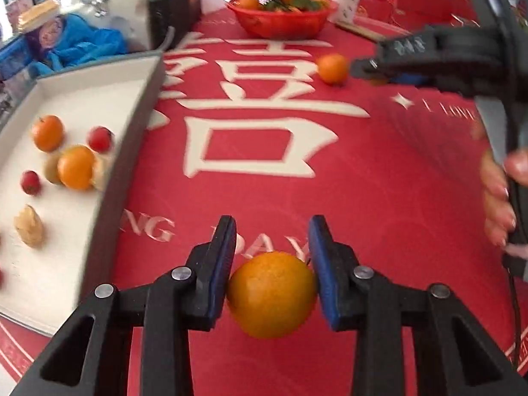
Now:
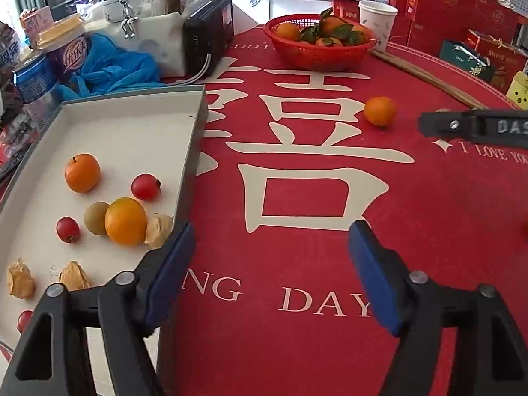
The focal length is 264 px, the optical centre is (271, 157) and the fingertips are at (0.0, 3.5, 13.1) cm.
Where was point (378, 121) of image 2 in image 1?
[330, 78]
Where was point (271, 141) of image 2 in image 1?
[221, 98]
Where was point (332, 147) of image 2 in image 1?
[282, 102]
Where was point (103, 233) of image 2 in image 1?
[58, 180]
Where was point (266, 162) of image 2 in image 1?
[213, 116]
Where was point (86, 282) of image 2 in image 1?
[37, 223]
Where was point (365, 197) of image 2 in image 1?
[310, 145]
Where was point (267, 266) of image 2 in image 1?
[201, 208]
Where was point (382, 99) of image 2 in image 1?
[334, 58]
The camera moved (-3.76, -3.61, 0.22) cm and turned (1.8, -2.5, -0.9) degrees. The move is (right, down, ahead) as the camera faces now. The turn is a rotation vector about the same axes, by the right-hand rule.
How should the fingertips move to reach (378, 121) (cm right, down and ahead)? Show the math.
In image 1: (330, 78)
Lens distortion: too large to triangulate
Depth by eye: about 25.6 cm
Right of the camera: about 11.1 cm
Down from the camera: about -3.8 cm
Offset = (right, down, depth) - fingertips = (11.1, -3.8, 25.6) - (0.0, 3.5, 13.1) = (11.1, -7.3, 12.5) cm
Between the fingers? no
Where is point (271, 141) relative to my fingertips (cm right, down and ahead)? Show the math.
In image 1: (221, 98)
Lens distortion: small
With the camera's turn undone = (221, 98) rotated by (-1.8, 2.5, 0.9) degrees = (234, 106)
Parallax in x = 234 - 271 = -37 px
Pixels from centre = 234 - 271 = -37 px
Depth = (focal length * move right - pixels from centre * move ahead) / parallax = (264 * (-3.76) - (-37) * 0.22) / (-37) = (-992.64 - (-8.14)) / (-37) = -984.5 / (-37) = 26.6 cm
Right of the camera = (x - centre x) * depth / focal length = (271 - 271) * 26.6 / 264 = 0.0 cm
Down from the camera = (y - centre y) * depth / focal length = (141 - 157) * 26.6 / 264 = -1.6 cm
Offset = (right, down, depth) - fingertips = (0.0, -1.6, 26.6) - (0.0, 3.5, 13.1) = (0.0, -5.1, 13.5) cm
Between the fingers? no
